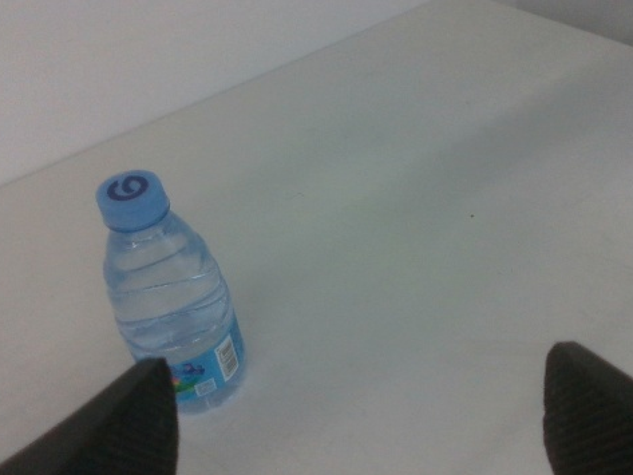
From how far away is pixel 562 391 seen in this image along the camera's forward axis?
10.7 centimetres

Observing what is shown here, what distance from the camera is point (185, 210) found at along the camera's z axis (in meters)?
0.553

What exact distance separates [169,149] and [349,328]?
0.310 meters

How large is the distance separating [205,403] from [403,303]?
15.4cm

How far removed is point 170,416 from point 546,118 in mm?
570

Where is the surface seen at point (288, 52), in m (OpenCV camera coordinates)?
(-0.033, -0.222, 0.733)

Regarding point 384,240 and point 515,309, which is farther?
point 384,240

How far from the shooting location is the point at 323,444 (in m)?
0.362

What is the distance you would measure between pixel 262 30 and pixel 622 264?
0.462 m

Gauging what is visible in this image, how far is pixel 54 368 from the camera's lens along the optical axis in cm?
43.5

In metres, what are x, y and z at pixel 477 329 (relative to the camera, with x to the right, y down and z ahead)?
(0.111, 0.064, 0.411)

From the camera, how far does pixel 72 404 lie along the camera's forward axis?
1.345 ft

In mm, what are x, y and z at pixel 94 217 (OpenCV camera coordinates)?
(-199, -18, 560)

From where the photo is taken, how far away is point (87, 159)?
0.632 meters

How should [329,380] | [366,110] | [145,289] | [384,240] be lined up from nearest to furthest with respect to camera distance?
1. [145,289]
2. [329,380]
3. [384,240]
4. [366,110]

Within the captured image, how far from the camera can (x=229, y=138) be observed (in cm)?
63.4

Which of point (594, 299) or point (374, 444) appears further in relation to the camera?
point (594, 299)

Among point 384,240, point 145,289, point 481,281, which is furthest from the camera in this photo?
point 384,240

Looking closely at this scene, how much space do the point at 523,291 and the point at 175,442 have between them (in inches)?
14.36

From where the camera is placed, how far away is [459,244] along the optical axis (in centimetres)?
47.7

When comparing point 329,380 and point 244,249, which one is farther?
point 244,249

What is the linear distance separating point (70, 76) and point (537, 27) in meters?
0.549

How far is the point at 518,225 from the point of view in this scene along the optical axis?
484 mm
